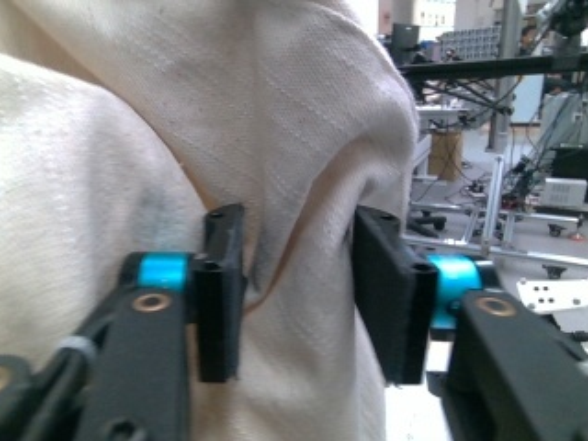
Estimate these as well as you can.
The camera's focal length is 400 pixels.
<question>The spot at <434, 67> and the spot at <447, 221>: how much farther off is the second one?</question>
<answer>Just about 161 cm.</answer>
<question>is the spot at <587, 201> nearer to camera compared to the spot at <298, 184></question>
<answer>no</answer>
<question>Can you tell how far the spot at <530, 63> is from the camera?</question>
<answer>Roughly 96 cm from the viewpoint.</answer>
